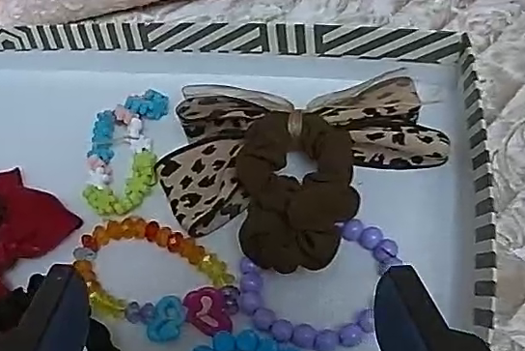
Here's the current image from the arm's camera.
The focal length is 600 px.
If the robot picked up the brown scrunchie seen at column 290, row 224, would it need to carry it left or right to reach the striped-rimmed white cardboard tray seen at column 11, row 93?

Left.

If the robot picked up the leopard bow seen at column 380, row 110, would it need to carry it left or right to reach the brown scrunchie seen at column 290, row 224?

Left.

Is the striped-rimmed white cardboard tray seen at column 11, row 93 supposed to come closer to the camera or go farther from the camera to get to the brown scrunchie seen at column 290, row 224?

Closer.

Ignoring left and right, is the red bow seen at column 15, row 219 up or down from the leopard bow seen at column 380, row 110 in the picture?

Down.

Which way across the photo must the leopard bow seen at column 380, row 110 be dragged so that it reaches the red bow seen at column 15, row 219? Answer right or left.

Left.

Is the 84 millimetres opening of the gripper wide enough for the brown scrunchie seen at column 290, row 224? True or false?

True.

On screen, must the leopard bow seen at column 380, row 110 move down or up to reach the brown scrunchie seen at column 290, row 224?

Down.

